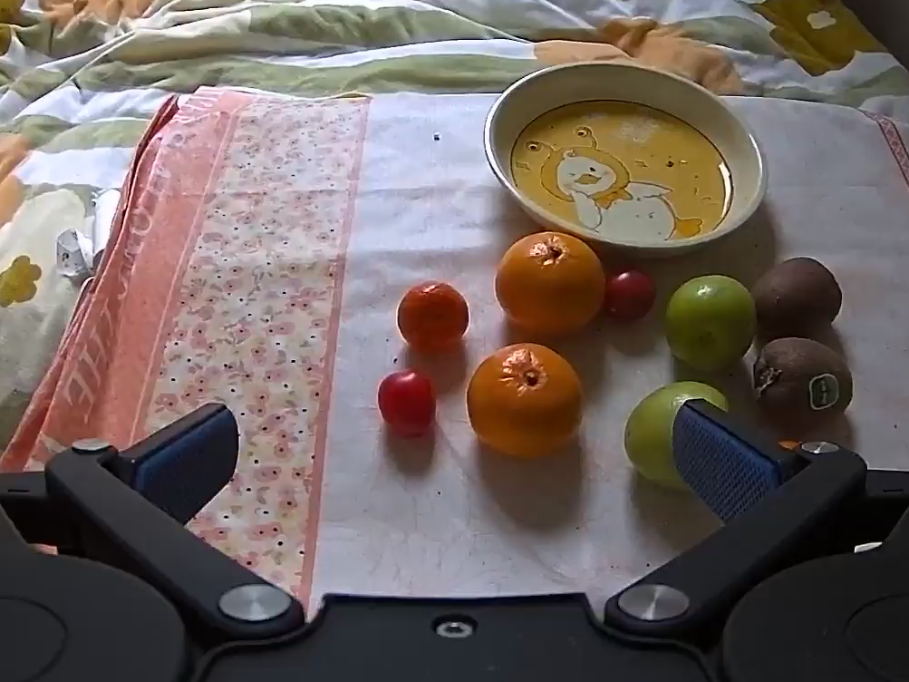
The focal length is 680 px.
From what you can see, is the bigger orange near (522, 396) too wide to fit between fingers opened to 3 centimetres?
[A] No [B] Yes

[B]

Relative to the green apple near (648, 425), where is the bigger orange near (522, 396) along the camera's left/right, up/down and forward/back axes?
[A] right by 6.1 centimetres, up by 1.5 centimetres, forward by 0.7 centimetres [B] left by 6.1 centimetres, up by 1.5 centimetres, forward by 0.7 centimetres

[B]

